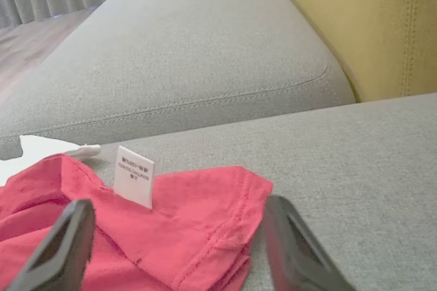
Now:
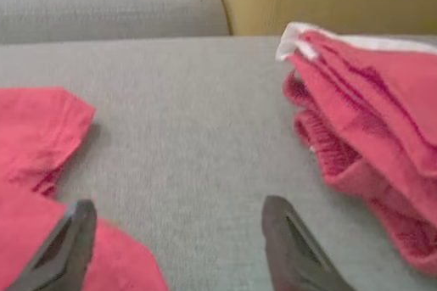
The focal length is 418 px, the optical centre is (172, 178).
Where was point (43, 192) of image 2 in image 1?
[240, 265]
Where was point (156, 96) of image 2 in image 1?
[320, 166]
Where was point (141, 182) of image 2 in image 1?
[332, 250]
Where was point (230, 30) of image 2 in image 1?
[356, 96]
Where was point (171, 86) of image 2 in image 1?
[332, 156]
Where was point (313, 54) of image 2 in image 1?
out of view
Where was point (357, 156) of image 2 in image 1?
out of view
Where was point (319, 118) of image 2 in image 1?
out of view
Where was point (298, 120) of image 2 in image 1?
out of view
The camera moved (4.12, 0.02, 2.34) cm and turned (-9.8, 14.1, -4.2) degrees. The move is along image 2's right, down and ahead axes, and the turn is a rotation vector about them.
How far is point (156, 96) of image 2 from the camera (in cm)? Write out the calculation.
In image 1: (320, 166)
Lens distortion: small
Without the rotation = (320, 166) rotated by (9.8, -14.1, 4.2) degrees = (216, 103)
Parallax in x = 216 - 156 = 60 px
Pixels from centre = 216 - 172 = 44 px
Depth = (focal length * move right - pixels from centre * move ahead) / parallax = (418 * 4.12 - 44 * 2.34) / 60 = (1722.16 - 102.96) / 60 = 1619.2 / 60 = 27.0 cm
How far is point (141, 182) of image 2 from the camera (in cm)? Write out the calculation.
In image 1: (332, 250)
Lens distortion: small
Without the rotation = (332, 250) rotated by (9.8, -14.1, 4.2) degrees = (218, 183)
Parallax in x = 218 - 141 = 77 px
Pixels from centre = 218 - 172 = 46 px
Depth = (focal length * move right - pixels from centre * move ahead) / parallax = (418 * 4.12 - 46 * 2.34) / 77 = (1722.16 - 107.64) / 77 = 1614.52 / 77 = 21.0 cm
